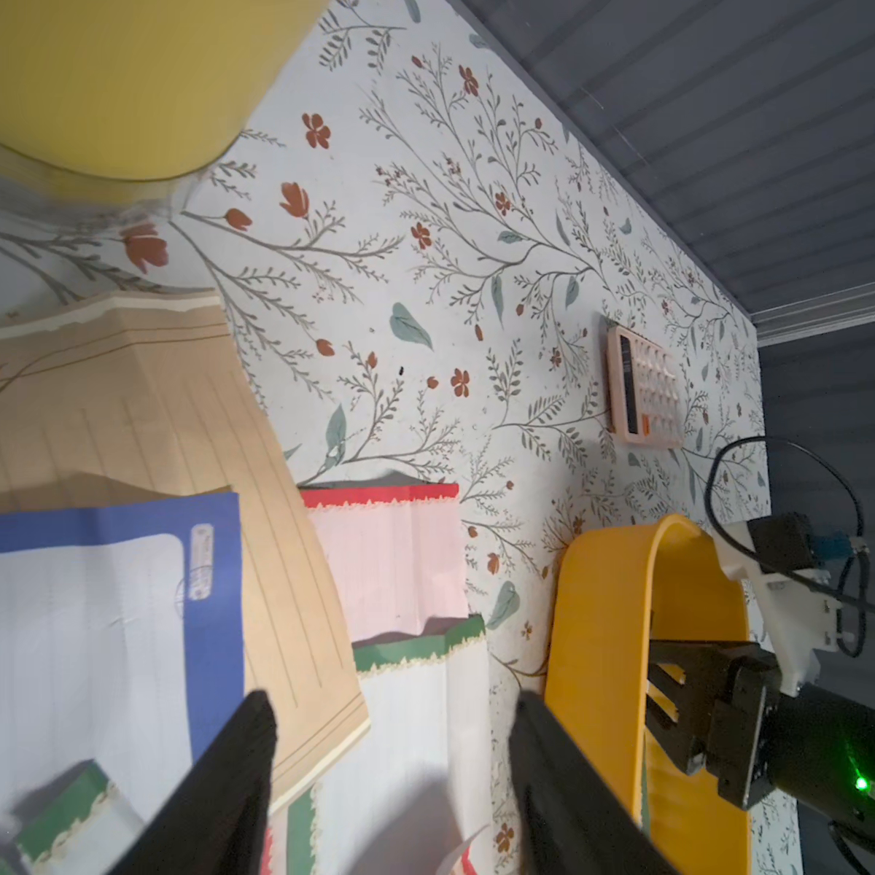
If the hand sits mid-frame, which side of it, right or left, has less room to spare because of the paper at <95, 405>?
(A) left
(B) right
A
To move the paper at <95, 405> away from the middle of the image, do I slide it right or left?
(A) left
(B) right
A
